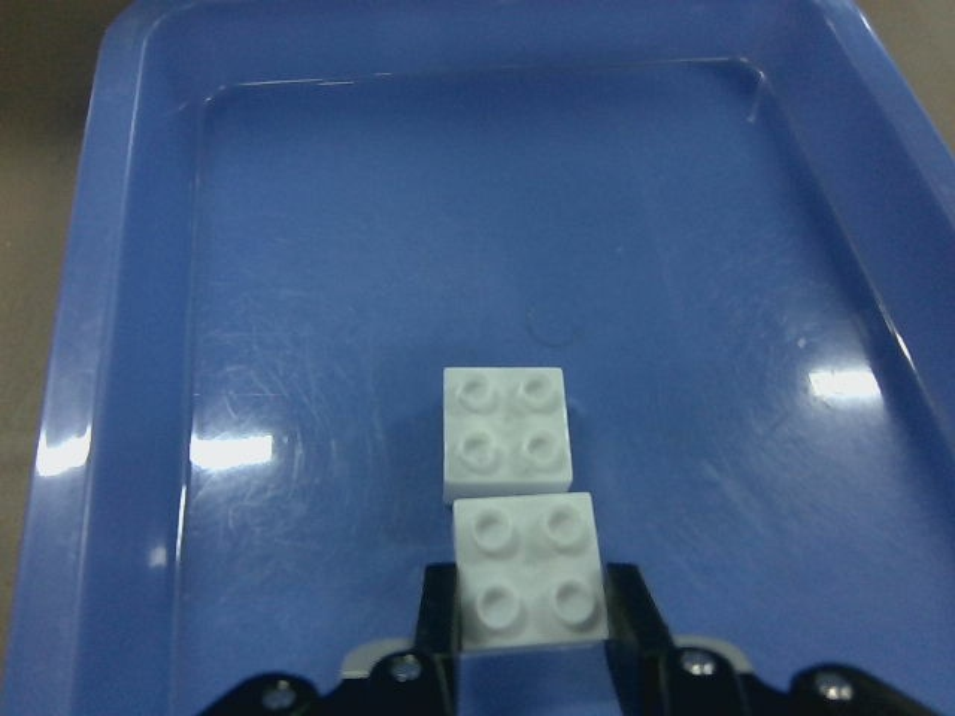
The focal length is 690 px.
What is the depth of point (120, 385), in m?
0.17
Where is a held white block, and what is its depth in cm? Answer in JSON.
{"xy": [528, 576], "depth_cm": 15.1}
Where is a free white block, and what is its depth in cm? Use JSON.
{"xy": [508, 431], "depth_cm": 17.8}
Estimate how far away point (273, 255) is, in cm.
22.4
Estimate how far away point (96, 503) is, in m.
0.15
